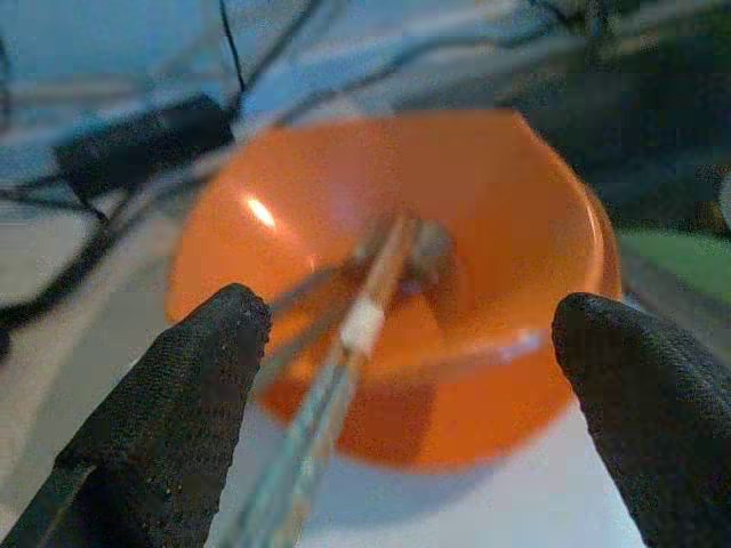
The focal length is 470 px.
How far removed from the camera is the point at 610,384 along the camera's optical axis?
3.21 inches

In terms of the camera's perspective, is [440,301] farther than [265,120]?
No

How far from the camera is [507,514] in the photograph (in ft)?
0.566

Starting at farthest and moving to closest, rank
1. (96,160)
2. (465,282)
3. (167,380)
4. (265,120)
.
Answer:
(265,120) > (96,160) > (465,282) > (167,380)

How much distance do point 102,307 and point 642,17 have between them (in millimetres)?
589

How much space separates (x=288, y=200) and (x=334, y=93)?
221 mm

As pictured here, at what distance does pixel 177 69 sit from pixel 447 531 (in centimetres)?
38.0

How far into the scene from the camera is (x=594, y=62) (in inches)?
17.52

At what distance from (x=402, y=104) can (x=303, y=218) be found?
20.6 cm

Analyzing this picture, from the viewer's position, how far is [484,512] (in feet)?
0.570

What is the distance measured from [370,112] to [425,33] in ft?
0.377

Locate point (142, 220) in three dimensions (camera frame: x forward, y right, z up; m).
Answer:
(0.327, -0.159, 0.038)

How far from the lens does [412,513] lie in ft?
0.575

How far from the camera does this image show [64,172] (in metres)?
0.339

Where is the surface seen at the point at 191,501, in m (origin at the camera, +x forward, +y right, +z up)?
(0.067, -0.025, -0.033)

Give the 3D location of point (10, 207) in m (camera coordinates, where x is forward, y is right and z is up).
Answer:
(0.352, -0.272, 0.051)

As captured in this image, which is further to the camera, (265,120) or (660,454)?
(265,120)

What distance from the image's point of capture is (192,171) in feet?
1.199

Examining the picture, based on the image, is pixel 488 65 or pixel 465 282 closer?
pixel 465 282

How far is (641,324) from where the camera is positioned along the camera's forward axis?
78mm

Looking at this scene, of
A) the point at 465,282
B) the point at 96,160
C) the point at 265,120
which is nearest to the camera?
the point at 465,282

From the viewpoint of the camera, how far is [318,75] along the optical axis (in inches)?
16.80

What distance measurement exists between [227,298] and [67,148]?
0.345 m
